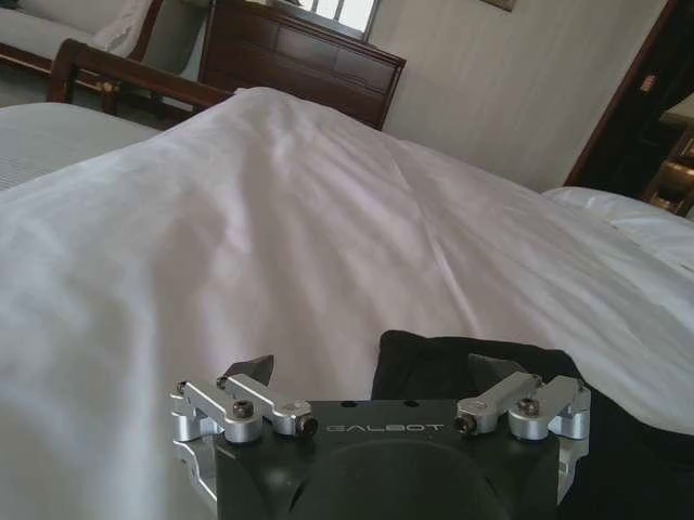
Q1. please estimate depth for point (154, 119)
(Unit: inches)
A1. Around 109.1 in

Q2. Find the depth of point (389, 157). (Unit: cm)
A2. Around 84.6 cm

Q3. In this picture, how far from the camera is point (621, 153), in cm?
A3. Around 308.7 cm

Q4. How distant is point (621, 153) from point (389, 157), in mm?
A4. Around 2996 mm

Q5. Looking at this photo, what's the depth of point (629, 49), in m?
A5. Around 2.968 m

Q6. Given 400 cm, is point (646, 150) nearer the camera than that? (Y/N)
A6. Y

